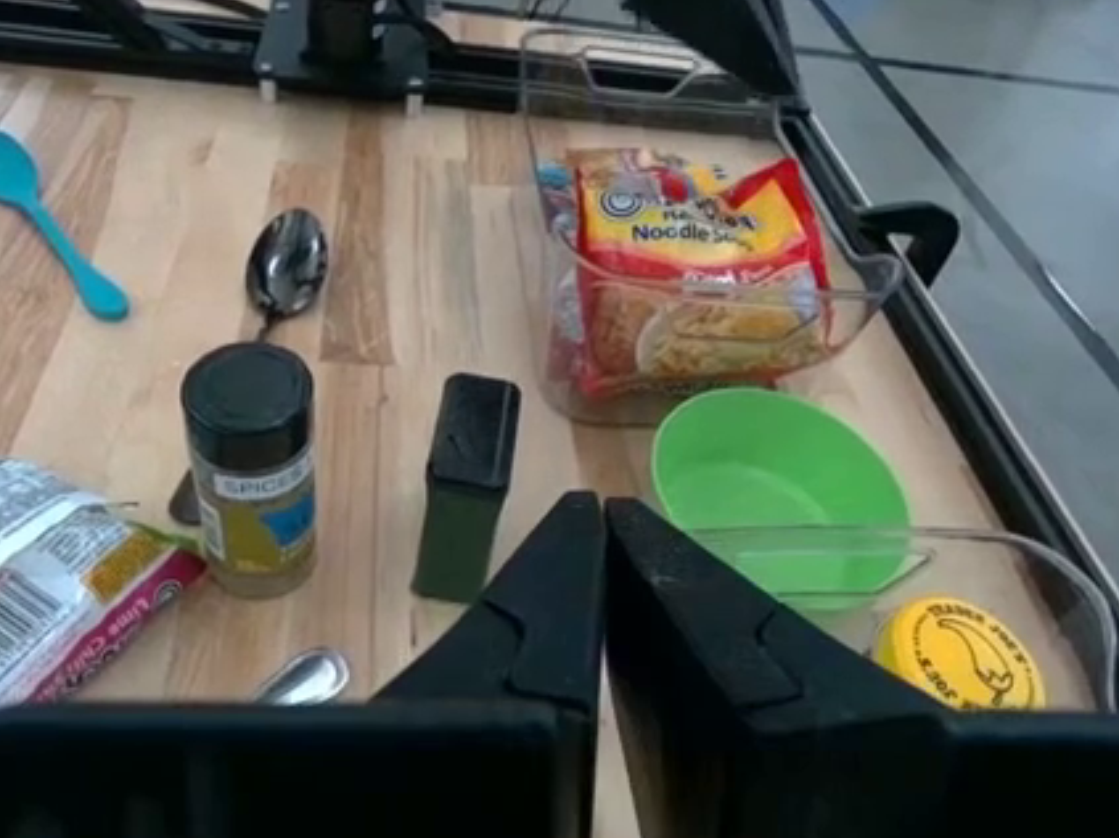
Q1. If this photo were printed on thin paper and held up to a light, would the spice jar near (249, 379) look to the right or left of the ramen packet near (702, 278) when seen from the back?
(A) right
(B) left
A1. (A) right

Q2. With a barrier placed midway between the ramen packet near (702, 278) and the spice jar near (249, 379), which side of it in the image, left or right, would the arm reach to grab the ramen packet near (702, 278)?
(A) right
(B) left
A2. (A) right

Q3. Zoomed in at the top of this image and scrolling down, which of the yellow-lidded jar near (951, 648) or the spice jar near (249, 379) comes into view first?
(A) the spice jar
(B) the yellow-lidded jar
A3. (A) the spice jar

